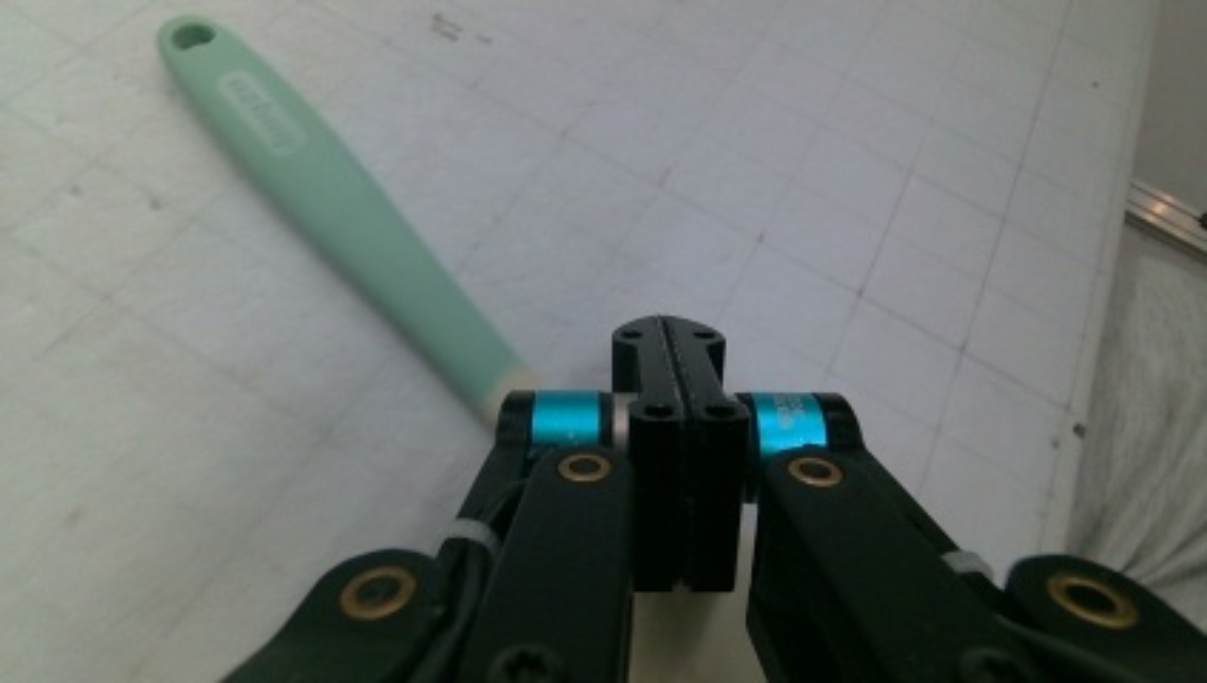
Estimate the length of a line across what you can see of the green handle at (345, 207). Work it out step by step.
Real size ≈ 1.7 cm
Edge pixels: (311, 240), (374, 182)
Size in pixels = √((374 - 311)² + (240 - 182)²) = 86 px
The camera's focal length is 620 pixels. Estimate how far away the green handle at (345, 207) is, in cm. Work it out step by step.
Depth = focal length × real size / size in pixels = 620 × 1.7 / 86 = 12.3 cm
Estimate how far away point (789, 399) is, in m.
0.083
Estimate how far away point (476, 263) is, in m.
0.122
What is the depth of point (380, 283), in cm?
11.6
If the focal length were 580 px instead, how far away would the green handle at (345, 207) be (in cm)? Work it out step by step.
Depth = focal length × real size / size in pixels = 580 × 1.7 / 86 = 11.5 cm
